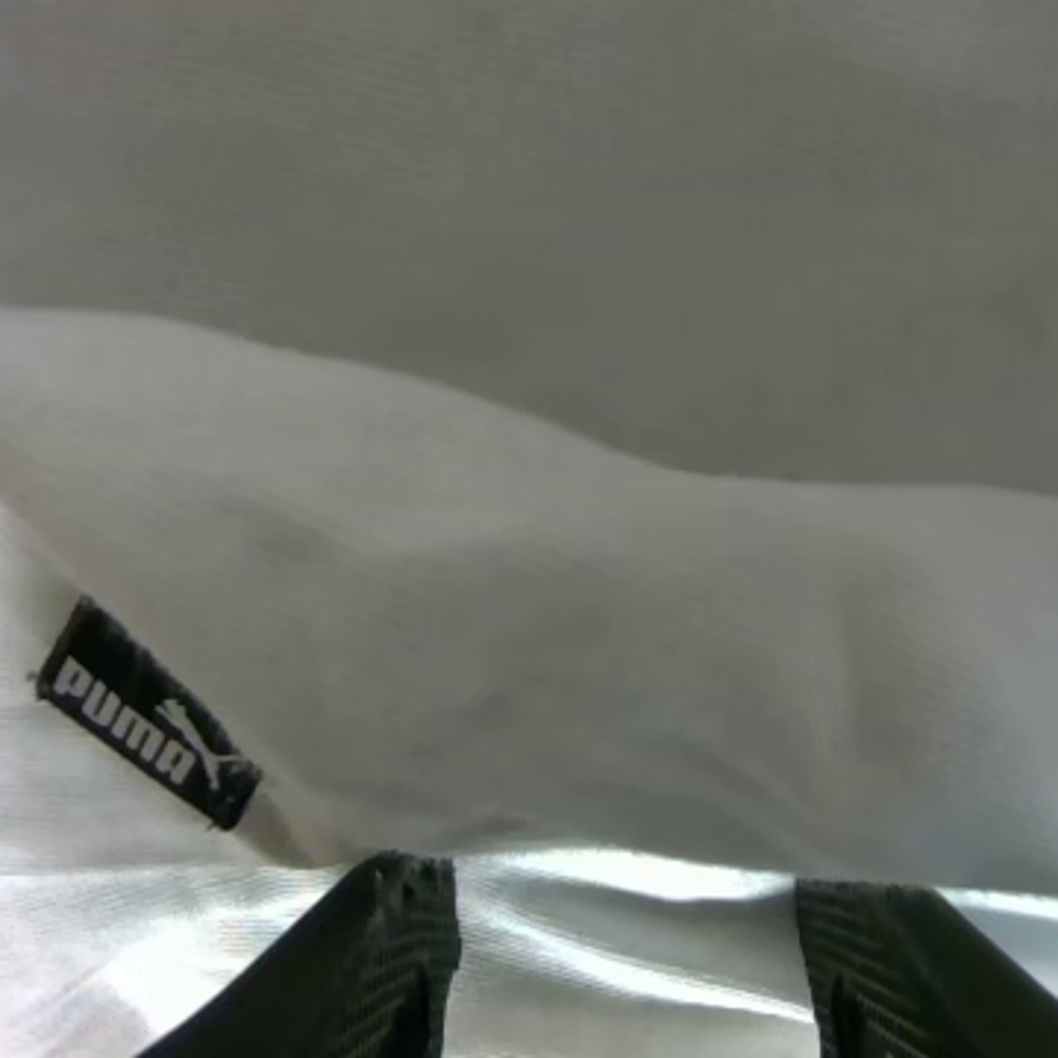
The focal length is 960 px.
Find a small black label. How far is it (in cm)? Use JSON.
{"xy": [107, 686], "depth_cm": 10.1}
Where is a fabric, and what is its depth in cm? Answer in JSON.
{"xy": [909, 512], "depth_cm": 9.1}
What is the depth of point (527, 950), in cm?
10.8
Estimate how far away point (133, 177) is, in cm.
8.5
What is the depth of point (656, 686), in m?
0.094
